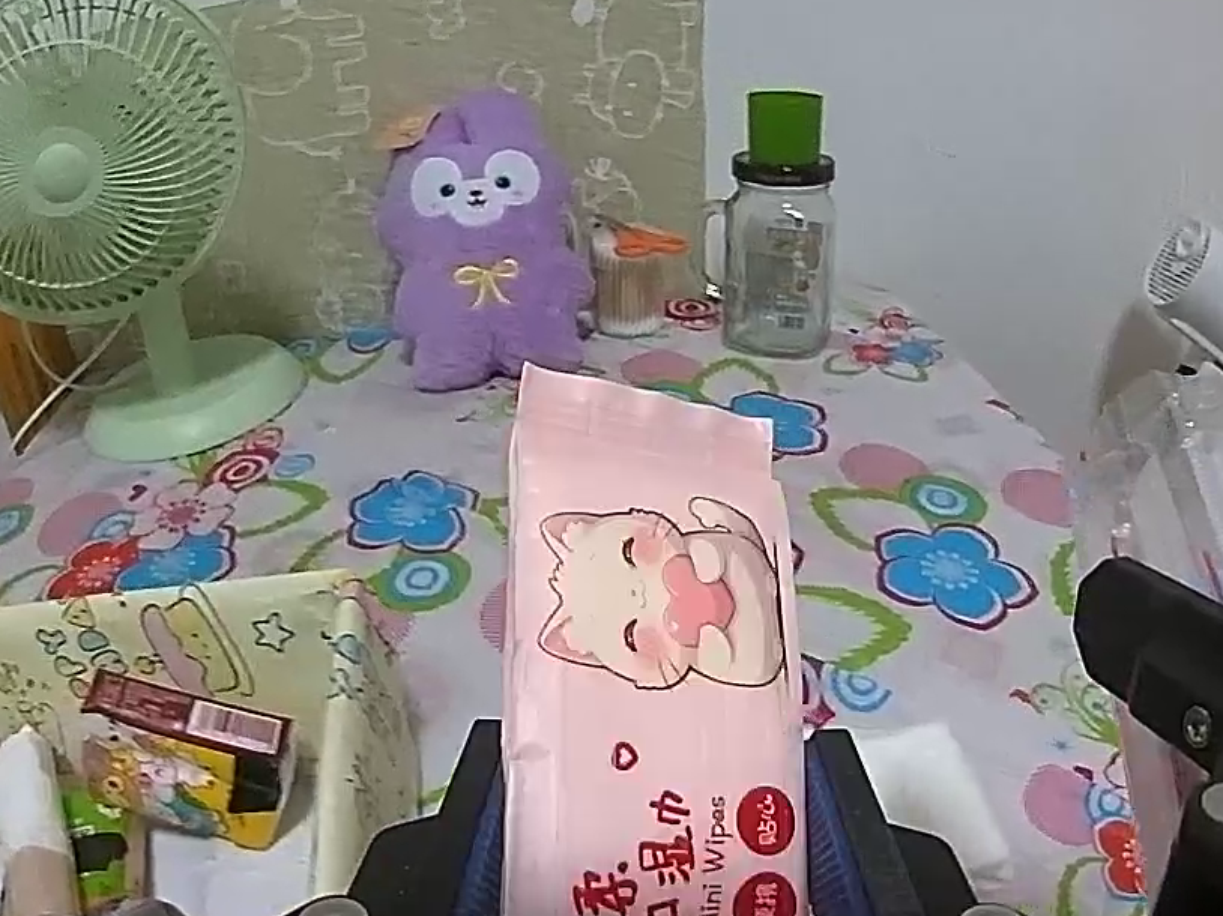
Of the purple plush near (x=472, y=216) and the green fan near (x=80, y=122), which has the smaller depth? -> The green fan is in front.
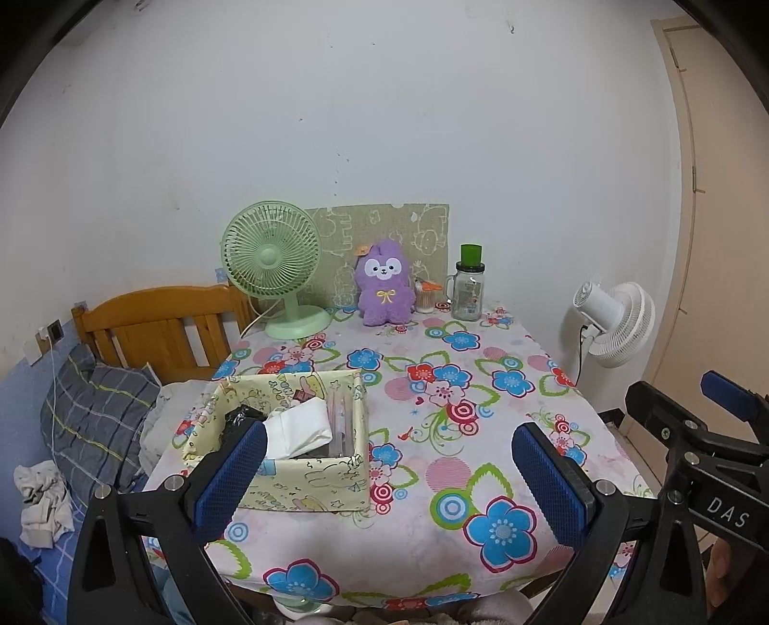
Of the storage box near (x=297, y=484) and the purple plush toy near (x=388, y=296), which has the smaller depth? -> The storage box is in front.
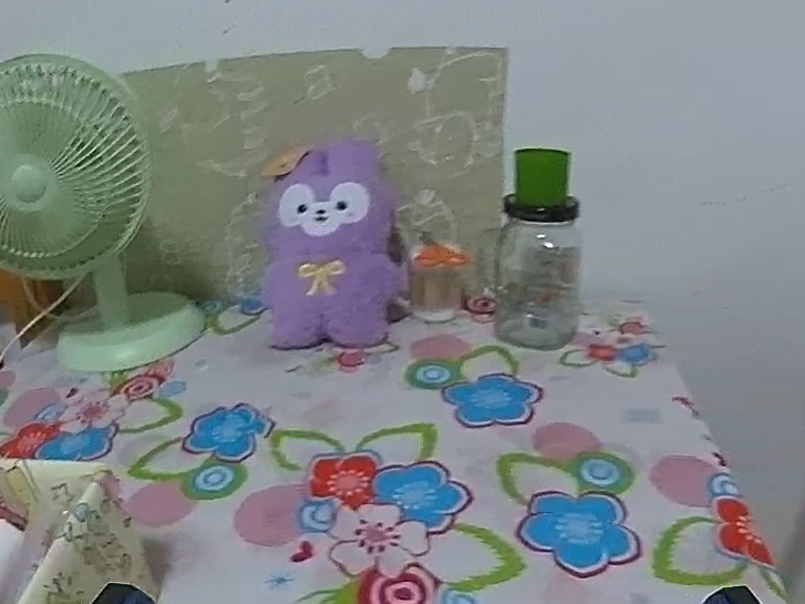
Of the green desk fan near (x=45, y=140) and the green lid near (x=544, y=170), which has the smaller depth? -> The green desk fan is in front.
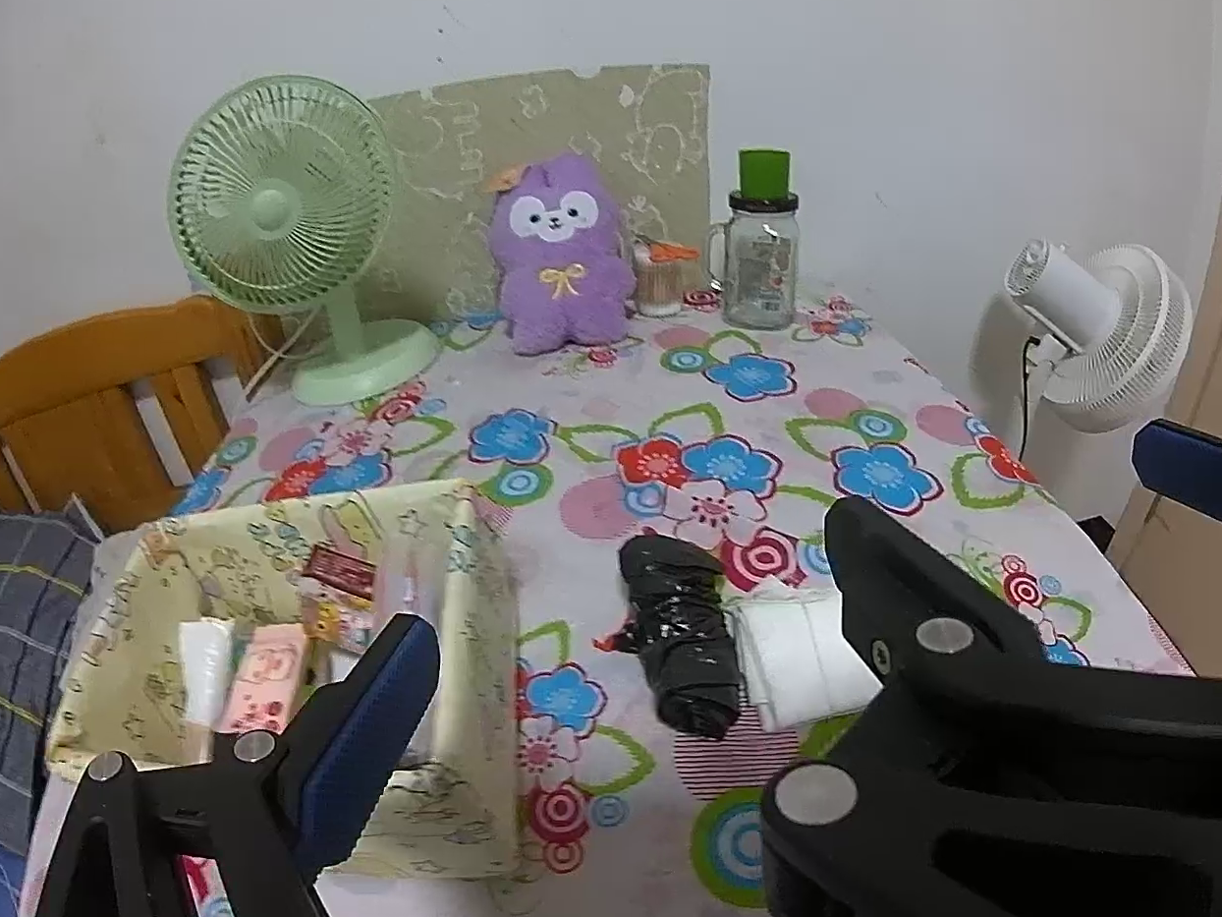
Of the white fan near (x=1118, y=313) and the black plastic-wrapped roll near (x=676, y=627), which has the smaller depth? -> The black plastic-wrapped roll is in front.
